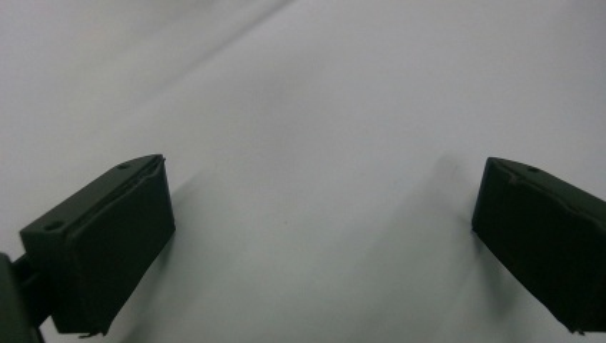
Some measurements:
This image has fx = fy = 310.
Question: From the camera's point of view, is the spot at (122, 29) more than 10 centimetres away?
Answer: Yes.

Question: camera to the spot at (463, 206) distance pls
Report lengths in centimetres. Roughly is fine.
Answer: Roughly 10 centimetres from the viewpoint.

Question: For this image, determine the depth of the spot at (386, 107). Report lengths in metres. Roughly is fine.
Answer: Somewhere near 0.12 metres.

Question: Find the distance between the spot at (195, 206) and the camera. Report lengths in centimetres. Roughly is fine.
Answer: Estimated at 10 centimetres.

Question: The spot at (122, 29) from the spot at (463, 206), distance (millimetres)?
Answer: Roughly 150 millimetres in a straight line.

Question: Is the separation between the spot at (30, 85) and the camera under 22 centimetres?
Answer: Yes.

